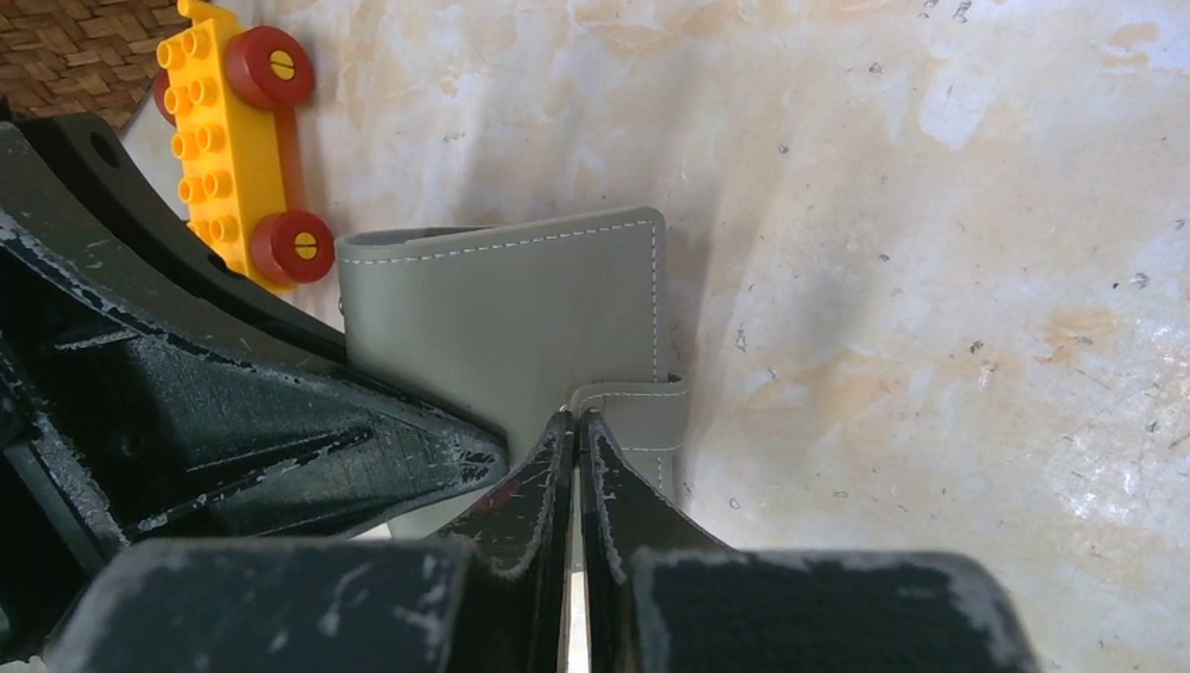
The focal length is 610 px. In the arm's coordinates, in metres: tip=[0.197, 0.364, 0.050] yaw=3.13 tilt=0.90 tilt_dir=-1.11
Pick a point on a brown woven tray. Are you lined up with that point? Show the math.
Brown woven tray: pixel (76, 42)
Where the gripper would land if lowered straight down: (640, 400)
Offset right in the picture ≈ -0.223 m
Offset up in the picture ≈ 0.127 m
Picture right, in the arm's axes = (cos(yaw), sin(yaw)) = (cos(3.13), sin(3.13)) = (-1.000, 0.012)
Picture up, in the arm's axes = (-sin(yaw), cos(yaw)) = (-0.012, -1.000)
Move = offset right × picture right + offset up × picture up = -0.223 × (-1.000, 0.012) + 0.127 × (-0.012, -1.000) = (0.221, -0.130) m
New position = tip + move = (0.197, 0.364) + (0.221, -0.130) = (0.418, 0.234) m
Length of the move = √(0.221² + (-0.130)²) = 0.256 m
Lined up (within 0.02 m)? 0.256 ≥ 0.02, so no
